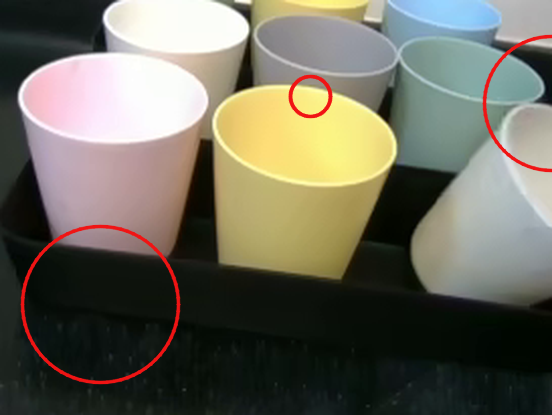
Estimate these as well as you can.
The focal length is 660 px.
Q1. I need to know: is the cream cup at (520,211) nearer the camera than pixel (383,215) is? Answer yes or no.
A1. Yes

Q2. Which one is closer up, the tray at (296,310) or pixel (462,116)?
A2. tray at (296,310)

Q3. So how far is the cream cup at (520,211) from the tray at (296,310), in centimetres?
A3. 10.0

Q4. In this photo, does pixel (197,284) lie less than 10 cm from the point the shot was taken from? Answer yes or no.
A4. No

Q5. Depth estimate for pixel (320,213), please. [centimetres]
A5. 26.4

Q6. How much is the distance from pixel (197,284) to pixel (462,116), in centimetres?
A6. 17.1

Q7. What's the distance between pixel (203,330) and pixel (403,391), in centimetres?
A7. 9.1

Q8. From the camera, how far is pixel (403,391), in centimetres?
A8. 28.8

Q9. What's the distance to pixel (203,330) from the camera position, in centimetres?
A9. 29.8

